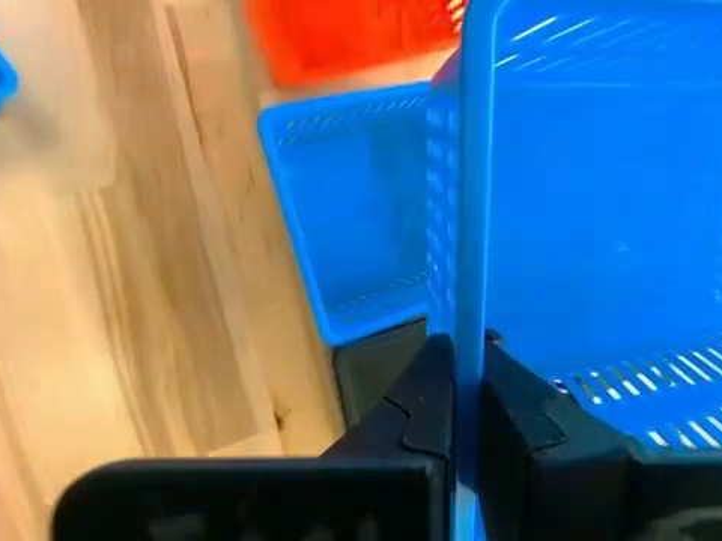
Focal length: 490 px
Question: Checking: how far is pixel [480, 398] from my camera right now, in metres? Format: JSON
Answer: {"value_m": 0.081}

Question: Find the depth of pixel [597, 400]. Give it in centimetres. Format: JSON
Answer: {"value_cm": 20.2}

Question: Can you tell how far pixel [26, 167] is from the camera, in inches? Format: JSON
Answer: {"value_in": 11.0}

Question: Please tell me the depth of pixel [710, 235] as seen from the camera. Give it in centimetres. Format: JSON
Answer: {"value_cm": 21.5}

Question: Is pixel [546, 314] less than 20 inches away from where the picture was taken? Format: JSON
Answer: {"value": true}

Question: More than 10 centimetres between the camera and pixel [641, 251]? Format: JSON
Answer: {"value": true}

